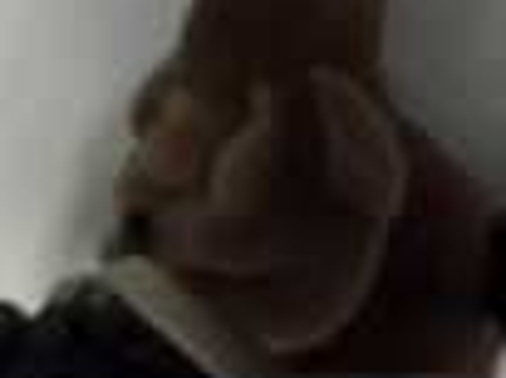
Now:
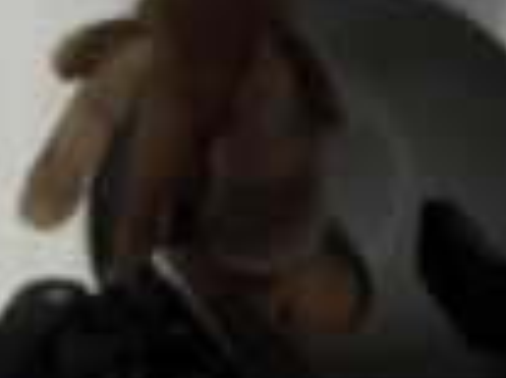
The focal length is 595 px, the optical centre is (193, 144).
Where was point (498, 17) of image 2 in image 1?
out of view
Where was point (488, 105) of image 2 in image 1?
out of view
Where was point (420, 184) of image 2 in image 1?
out of view
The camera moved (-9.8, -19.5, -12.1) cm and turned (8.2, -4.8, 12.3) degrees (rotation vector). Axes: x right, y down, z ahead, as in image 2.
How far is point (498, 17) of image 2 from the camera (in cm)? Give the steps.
In image 1: out of view, so can't triangulate
Depth by eye ≈ 26.6 cm
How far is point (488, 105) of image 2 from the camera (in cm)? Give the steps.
In image 1: out of view, so can't triangulate
Depth by eye ≈ 22.8 cm
